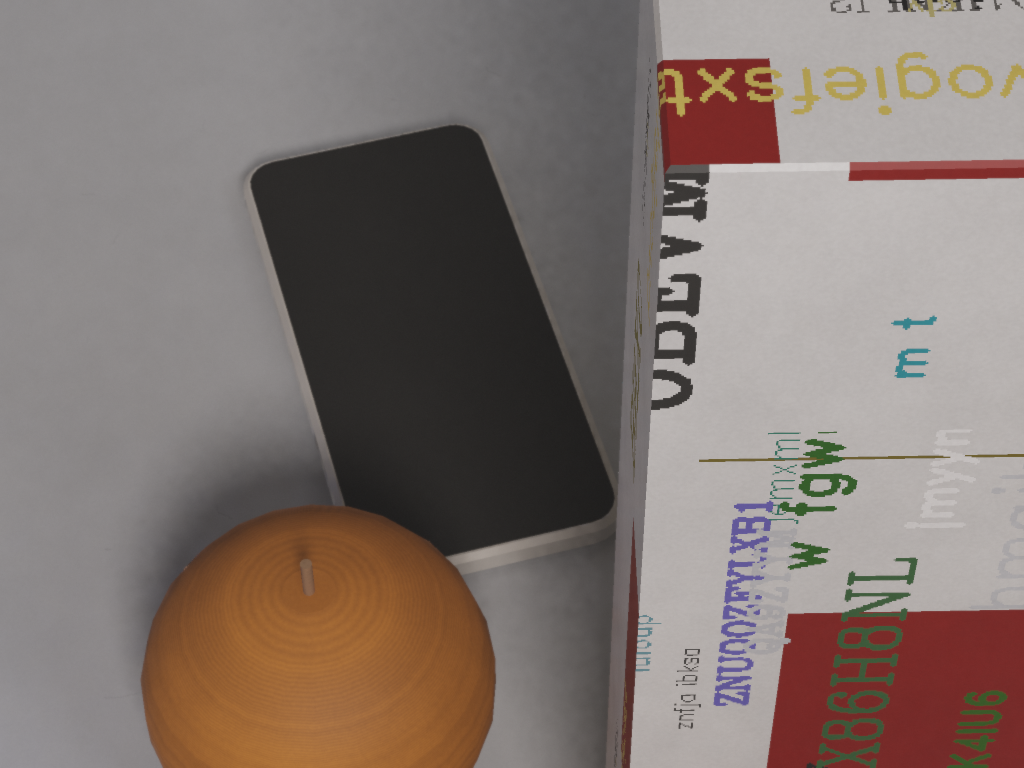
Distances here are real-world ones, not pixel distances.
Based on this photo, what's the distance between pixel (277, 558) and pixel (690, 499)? 168 mm.
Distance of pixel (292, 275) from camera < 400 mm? No.
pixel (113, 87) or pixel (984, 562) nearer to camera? Pixel (984, 562).
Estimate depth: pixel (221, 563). 578 mm.
